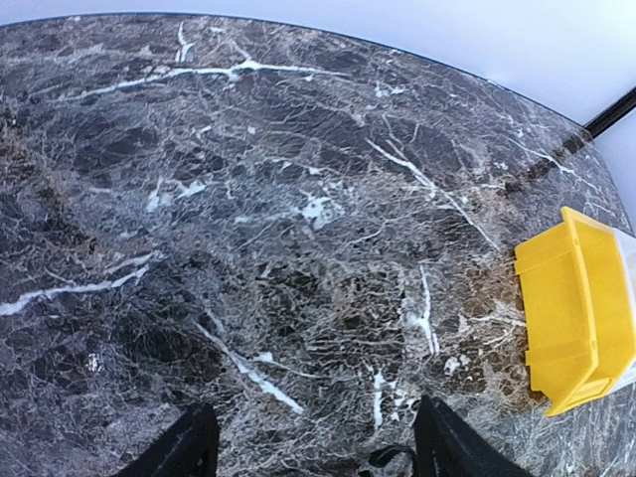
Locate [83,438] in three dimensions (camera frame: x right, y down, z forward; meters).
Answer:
(-0.133, 0.117, 0.146)

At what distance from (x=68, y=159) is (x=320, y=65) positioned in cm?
25.6

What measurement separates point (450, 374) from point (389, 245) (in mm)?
113

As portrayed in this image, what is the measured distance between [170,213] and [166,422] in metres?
0.135

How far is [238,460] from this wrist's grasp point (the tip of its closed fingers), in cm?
11.9

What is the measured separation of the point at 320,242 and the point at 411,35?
352 mm

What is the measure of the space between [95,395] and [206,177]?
164mm

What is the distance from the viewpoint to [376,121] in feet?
1.025

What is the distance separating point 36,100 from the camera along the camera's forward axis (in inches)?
8.34

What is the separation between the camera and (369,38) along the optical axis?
402 mm

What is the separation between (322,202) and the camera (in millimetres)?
257

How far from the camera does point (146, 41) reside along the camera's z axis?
10.64 inches

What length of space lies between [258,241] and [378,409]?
0.462ft

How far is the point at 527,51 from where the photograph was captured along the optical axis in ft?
1.364

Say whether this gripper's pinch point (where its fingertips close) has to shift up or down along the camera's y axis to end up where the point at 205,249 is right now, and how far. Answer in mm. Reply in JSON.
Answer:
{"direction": "up", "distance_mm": 48}

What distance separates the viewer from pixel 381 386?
0.216 metres

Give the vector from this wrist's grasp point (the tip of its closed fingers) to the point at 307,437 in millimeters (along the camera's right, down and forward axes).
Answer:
(-4, 69, 96)

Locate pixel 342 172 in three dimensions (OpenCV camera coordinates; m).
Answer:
(0.027, -0.055, 0.274)

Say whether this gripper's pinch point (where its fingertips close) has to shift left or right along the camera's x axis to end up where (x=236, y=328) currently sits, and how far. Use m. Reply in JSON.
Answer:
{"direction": "left", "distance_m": 0.048}

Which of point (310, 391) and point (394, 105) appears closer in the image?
point (310, 391)

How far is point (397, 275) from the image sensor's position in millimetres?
253

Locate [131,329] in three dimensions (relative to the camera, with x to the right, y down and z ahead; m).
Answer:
(-0.107, 0.054, 0.182)

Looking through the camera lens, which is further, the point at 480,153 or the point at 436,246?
the point at 480,153

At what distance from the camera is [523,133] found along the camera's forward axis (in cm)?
41.6

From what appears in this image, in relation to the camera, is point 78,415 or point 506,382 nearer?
point 78,415

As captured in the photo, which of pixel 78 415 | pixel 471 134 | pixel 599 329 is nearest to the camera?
pixel 78 415

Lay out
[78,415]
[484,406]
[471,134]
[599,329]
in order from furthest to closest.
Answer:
[471,134] → [599,329] → [484,406] → [78,415]
